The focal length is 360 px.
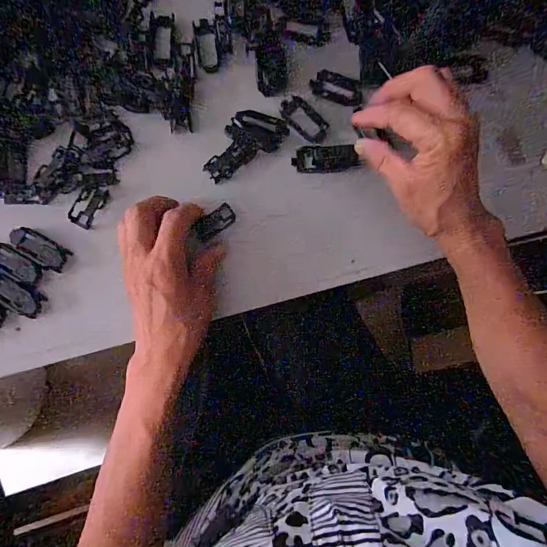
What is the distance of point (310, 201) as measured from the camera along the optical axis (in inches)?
13.59

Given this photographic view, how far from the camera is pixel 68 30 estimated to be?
325 millimetres

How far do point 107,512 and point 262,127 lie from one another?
350 mm

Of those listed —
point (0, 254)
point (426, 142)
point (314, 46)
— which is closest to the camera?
point (426, 142)

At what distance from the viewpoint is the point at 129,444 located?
0.289 meters

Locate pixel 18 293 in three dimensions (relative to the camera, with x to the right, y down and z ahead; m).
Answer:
(-0.221, 0.017, 0.312)

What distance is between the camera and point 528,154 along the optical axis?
35.7 cm

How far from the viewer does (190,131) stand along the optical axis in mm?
337

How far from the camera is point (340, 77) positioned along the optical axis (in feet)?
1.132

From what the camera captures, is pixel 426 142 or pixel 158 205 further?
pixel 158 205

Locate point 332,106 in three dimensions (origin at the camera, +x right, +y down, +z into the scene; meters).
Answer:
(0.056, -0.159, 0.342)

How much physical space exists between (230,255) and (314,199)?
96 millimetres

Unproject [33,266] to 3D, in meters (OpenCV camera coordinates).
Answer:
(-0.210, -0.006, 0.315)

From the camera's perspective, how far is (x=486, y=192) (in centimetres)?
37.2

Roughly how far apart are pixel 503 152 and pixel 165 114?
1.102 feet

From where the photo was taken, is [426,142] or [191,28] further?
[191,28]

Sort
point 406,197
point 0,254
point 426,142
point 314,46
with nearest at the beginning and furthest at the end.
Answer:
point 426,142 < point 406,197 < point 0,254 < point 314,46

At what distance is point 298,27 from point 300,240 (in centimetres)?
20.7

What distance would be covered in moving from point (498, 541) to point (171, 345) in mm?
236

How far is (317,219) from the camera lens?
0.346m

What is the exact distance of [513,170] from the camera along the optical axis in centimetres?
36.0

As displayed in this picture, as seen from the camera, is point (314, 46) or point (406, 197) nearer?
point (406, 197)

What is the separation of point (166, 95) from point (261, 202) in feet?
0.437
